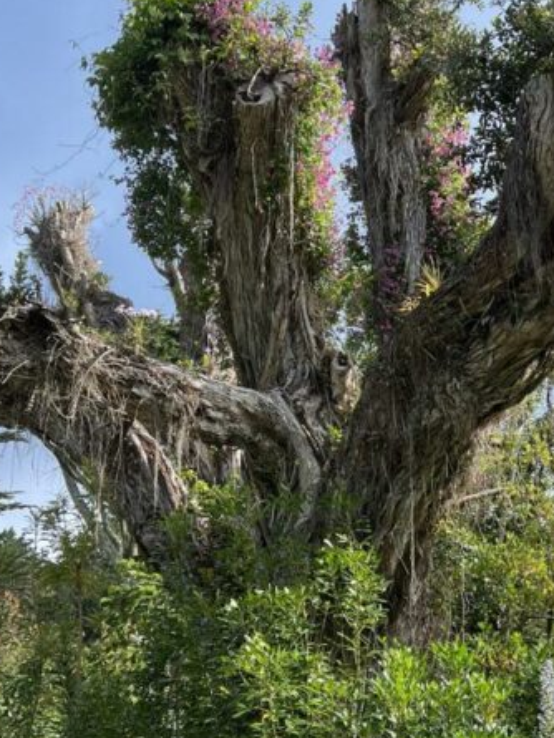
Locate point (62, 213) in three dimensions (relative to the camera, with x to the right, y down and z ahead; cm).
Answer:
(-251, -182, 1162)

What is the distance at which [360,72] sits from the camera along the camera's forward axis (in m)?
11.5

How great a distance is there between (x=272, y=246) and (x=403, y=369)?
7.66 ft

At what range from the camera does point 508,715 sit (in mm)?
5447

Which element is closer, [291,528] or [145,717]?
[145,717]

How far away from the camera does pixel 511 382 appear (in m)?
7.43

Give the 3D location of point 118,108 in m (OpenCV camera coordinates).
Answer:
(-1.55, -2.56, 9.81)

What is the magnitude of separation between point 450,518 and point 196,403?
7.85 ft

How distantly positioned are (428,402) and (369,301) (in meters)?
2.83

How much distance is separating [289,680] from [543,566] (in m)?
4.09

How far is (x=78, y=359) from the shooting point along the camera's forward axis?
7468 millimetres

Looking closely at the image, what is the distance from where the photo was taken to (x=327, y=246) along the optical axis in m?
9.70

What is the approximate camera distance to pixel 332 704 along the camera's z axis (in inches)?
189

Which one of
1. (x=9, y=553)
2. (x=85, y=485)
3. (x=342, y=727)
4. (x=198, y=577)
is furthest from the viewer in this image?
(x=9, y=553)

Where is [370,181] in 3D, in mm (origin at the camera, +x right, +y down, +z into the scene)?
(1072, -2119, 10989)

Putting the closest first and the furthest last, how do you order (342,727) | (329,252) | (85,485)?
1. (342,727)
2. (85,485)
3. (329,252)

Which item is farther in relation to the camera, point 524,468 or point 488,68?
point 524,468

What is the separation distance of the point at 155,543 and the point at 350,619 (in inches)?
91.2

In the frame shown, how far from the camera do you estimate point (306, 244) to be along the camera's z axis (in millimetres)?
9629

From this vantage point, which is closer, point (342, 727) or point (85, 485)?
point (342, 727)

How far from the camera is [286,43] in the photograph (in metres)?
9.24

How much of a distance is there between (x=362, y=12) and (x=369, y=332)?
398cm

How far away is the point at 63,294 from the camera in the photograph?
25.5 ft
